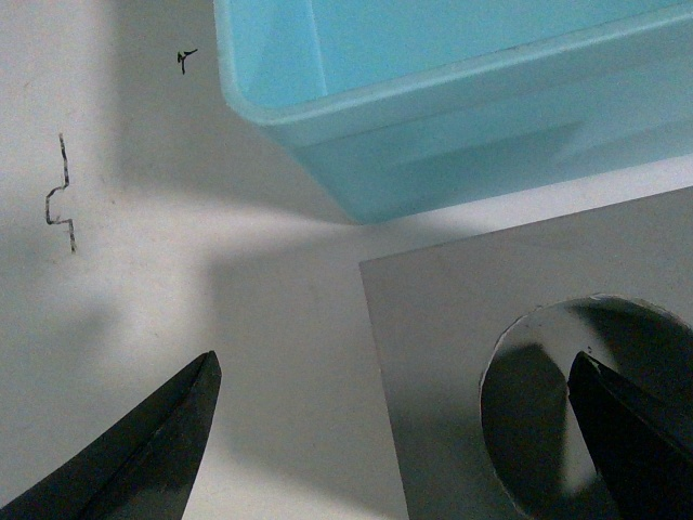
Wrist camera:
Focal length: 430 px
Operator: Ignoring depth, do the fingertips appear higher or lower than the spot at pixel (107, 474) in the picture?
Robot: The fingertips are higher in the picture.
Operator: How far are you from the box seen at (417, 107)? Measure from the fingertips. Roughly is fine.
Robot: It's 6 cm.
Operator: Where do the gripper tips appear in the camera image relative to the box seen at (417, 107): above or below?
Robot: The gripper tips appear below the box seen at (417, 107) in the camera image.
